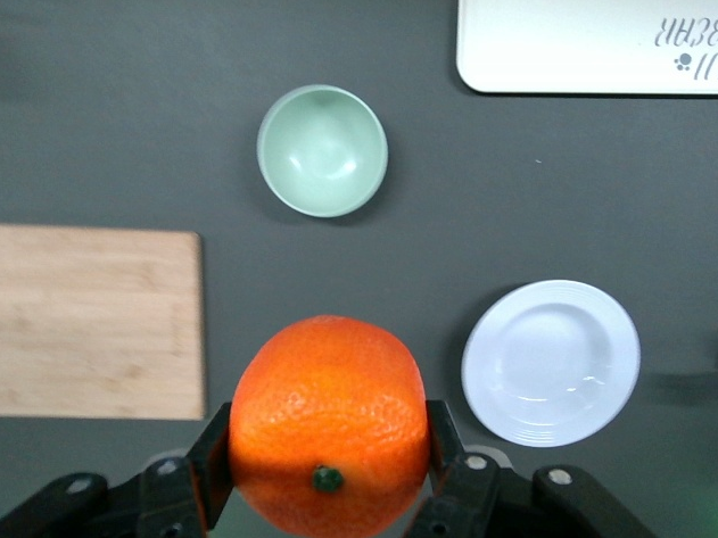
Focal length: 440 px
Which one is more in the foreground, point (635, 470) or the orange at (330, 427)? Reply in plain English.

The orange at (330, 427) is the nearer one.

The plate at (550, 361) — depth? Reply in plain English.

I'd say 56.7 cm.

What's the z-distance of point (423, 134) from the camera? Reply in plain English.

Depth: 52.1 cm.

